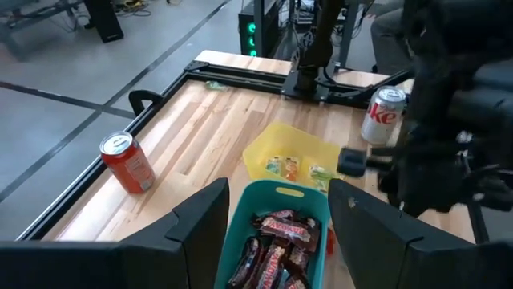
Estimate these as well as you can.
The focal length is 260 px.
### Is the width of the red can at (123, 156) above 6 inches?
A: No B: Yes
A: No

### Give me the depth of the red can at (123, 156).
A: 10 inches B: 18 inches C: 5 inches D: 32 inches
B: 18 inches

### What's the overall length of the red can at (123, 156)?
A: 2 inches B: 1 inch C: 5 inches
C: 5 inches

